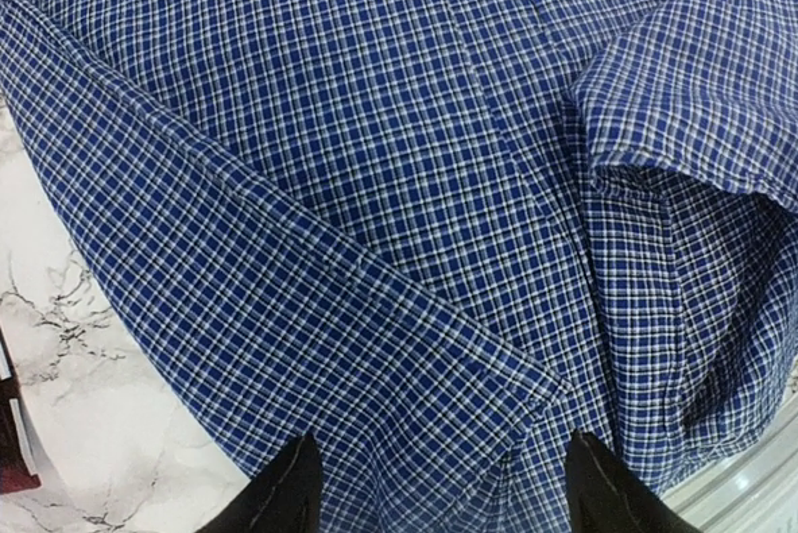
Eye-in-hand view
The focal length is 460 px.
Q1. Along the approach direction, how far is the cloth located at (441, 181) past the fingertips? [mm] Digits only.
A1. 90

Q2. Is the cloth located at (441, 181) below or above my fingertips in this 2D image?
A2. above

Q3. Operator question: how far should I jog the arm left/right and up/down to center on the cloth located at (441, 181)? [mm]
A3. left 1, then up 34

